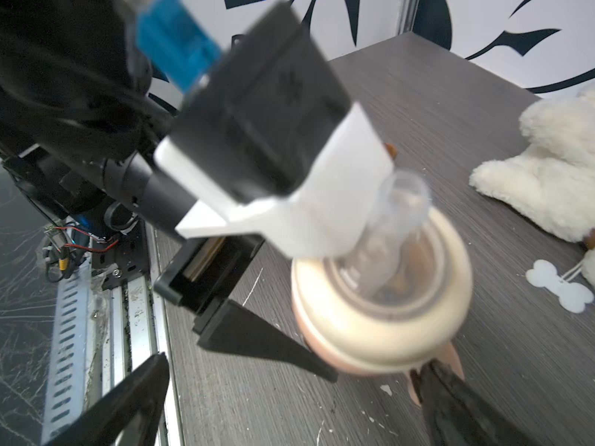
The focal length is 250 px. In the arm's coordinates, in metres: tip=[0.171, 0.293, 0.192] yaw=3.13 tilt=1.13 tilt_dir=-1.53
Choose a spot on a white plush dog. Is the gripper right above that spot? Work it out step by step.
White plush dog: pixel (575, 173)
Spot straight below the gripper: (322, 407)
Gap right in the picture ≈ 0.274 m
Gap up in the picture ≈ 0.182 m
Picture right, in the arm's axes = (cos(yaw), sin(yaw)) = (cos(3.13), sin(3.13)) = (-1.000, 0.012)
Picture up, in the arm's axes = (-sin(yaw), cos(yaw)) = (-0.012, -1.000)
Move = gap right * picture right + gap up * picture up = 0.274 * (-1.000, 0.012) + 0.182 * (-0.012, -1.000) = (-0.276, -0.179) m
New position = tip + move = (0.171, 0.293) + (-0.276, -0.179) = (-0.105, 0.114) m
Distance to move = sqrt((-0.276)^2 + (-0.179)^2) = 0.329 m
Lined up (within 0.02 m)? 0.329 >= 0.02, so no
